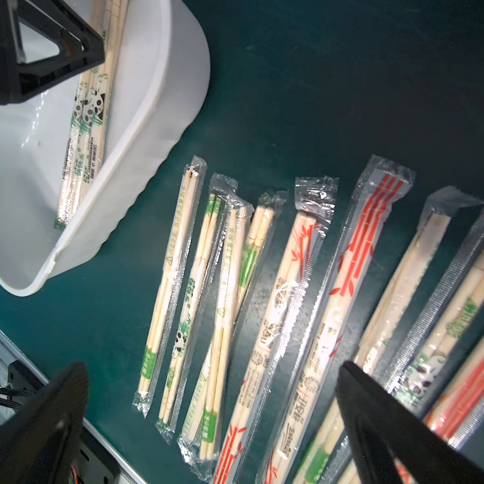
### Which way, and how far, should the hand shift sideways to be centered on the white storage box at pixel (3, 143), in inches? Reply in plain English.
About 7.6 inches left.

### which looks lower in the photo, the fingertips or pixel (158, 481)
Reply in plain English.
Pixel (158, 481) is lower in the photo.

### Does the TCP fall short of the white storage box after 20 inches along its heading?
no

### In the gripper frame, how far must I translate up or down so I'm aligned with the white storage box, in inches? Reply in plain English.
Estimate: 1.7 inches up.

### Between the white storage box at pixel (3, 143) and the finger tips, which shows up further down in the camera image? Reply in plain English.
The finger tips are further down in the camera image.

